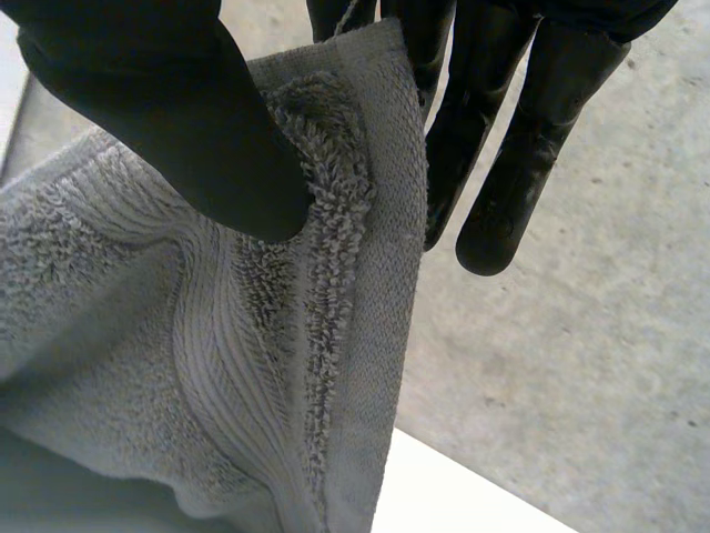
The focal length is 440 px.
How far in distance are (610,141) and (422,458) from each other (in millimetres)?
500

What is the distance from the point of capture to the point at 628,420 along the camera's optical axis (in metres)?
0.582

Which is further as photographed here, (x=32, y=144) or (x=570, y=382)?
(x=32, y=144)

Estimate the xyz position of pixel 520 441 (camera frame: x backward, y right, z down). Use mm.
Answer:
(-621, 243, 255)

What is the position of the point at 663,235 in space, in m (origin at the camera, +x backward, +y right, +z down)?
(-0.561, 0.405, -0.035)

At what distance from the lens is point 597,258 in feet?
1.913

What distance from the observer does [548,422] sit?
0.610 m

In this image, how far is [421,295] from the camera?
25.54 inches

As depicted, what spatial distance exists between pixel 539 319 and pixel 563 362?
0.067 metres

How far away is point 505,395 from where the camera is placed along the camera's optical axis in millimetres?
624

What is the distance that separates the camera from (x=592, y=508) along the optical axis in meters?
0.599

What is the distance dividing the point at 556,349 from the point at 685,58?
404 mm

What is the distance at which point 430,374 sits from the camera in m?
0.651

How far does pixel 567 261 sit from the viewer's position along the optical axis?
59.3 centimetres

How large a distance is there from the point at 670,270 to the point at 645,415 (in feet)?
0.643

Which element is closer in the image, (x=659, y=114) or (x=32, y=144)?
(x=659, y=114)

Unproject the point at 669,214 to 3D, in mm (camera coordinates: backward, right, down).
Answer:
(-558, 410, -62)

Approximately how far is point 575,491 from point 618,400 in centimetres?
14.3

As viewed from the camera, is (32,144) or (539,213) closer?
(539,213)

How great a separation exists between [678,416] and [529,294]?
0.242m

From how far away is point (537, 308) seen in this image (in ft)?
1.991
